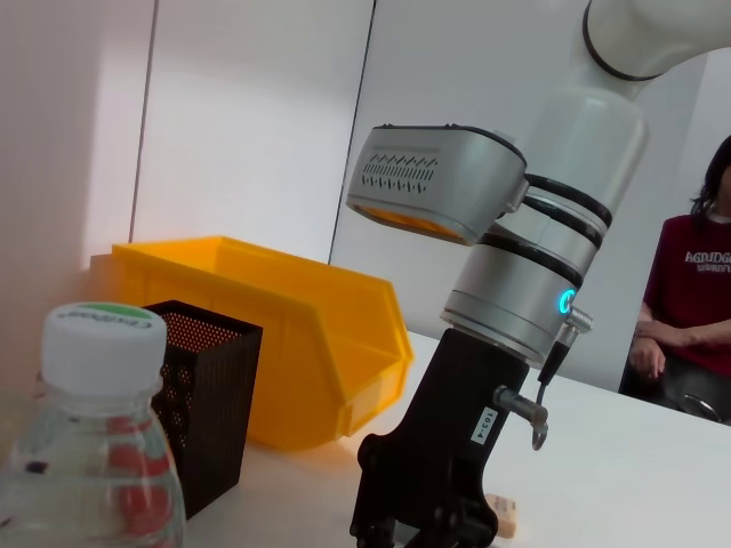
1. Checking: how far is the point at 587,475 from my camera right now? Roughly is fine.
589mm.
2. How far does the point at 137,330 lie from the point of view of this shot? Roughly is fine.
193mm.
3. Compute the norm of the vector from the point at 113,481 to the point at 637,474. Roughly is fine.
532mm.
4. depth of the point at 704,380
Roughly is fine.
2015mm.
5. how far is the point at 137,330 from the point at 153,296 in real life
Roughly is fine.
360mm.
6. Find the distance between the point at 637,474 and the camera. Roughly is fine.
610mm.
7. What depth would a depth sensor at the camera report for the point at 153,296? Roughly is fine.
540mm.
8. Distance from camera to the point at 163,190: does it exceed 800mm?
No.
